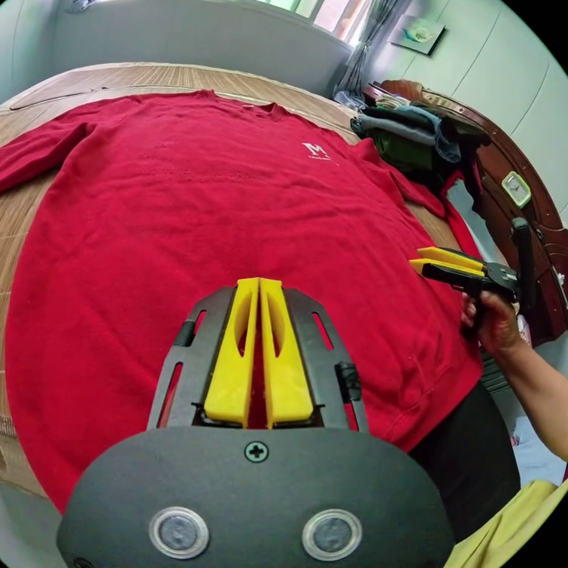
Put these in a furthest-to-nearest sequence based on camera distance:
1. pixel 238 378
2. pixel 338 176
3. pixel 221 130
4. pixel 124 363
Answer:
pixel 338 176, pixel 221 130, pixel 124 363, pixel 238 378

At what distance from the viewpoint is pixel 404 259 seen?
309 millimetres

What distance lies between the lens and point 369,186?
0.433 meters

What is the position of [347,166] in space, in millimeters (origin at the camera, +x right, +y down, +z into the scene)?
(156, -271, 444)

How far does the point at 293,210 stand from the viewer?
253 millimetres

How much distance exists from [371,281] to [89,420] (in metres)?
0.282

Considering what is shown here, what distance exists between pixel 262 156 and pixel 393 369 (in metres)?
0.341

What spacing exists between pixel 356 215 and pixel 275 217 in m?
0.152

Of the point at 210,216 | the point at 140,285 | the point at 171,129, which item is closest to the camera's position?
the point at 140,285

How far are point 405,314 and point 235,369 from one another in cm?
23.0

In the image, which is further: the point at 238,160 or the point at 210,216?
the point at 238,160

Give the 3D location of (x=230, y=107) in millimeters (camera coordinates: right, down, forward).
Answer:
(-112, -422, 389)

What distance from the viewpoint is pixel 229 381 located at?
6.8 centimetres

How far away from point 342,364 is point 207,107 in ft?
1.757

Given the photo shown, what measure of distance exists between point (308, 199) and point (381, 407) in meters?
0.262

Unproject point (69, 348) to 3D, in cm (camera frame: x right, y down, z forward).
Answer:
(-13.5, 4.2, 8.6)

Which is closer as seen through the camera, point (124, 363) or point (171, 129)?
point (124, 363)

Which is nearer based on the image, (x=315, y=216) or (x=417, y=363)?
(x=417, y=363)

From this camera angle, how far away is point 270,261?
7.50 inches

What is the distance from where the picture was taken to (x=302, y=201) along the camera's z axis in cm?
27.4

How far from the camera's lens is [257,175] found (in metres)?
0.265

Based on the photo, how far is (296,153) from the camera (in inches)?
14.46

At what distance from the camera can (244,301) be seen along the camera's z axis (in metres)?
0.106
